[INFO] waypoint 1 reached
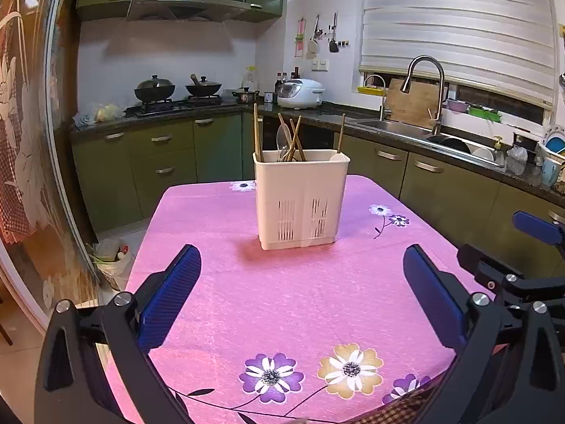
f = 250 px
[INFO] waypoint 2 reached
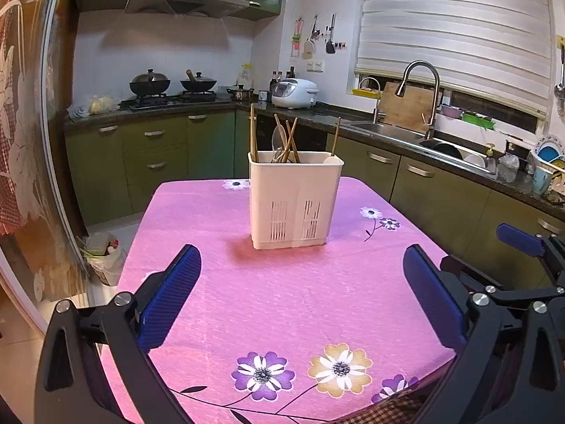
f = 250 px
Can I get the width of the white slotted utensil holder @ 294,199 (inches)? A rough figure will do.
5
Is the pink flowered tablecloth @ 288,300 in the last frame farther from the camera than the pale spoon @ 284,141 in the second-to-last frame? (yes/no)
no
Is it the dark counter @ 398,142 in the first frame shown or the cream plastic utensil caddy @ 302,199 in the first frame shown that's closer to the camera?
cream plastic utensil caddy
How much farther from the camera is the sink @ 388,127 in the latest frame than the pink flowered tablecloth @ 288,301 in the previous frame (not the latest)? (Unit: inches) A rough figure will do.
43
